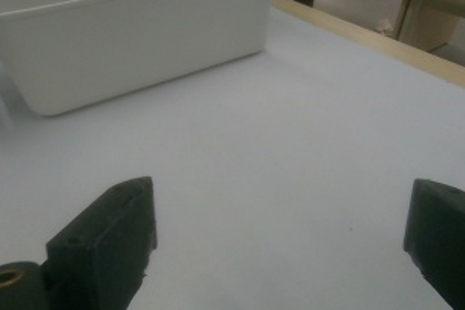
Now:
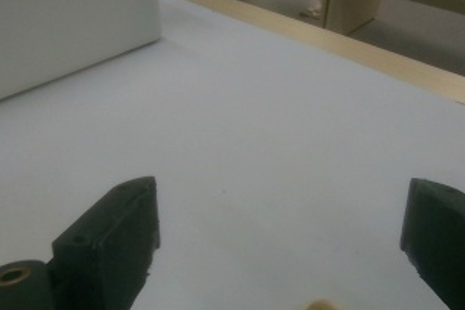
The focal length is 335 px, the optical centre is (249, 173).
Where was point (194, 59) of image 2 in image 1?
[299, 74]
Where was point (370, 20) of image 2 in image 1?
[443, 45]
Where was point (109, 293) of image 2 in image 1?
on the gripper
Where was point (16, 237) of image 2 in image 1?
hidden
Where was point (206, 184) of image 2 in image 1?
[327, 219]
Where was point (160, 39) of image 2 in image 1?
[263, 50]
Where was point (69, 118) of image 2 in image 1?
[175, 125]
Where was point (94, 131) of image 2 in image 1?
[201, 142]
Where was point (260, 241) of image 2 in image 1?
[398, 298]
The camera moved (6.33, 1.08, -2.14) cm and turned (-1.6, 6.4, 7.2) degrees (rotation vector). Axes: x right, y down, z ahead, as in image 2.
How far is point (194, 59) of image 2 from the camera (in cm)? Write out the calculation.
Match in image 1: (299, 74)
Lens distortion: small
With the camera's turn undone = (299, 74) rotated by (1.6, -6.4, -7.2) degrees = (248, 61)
Shift in x = 248 - 194 = 54 px
Pixels from centre = 248 - 249 = -1 px
Depth = (focal length × move right - pixels from centre × move ahead) / shift = (335 × 6.33 - (-1) × (-2.14)) / 54 = (2120.55 - 2.14) / 54 = 2118.41 / 54 = 39.2 cm
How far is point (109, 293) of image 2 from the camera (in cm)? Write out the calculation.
Match in image 1: it moves with the camera, so can't triangulate
Depth ≈ 6.7 cm
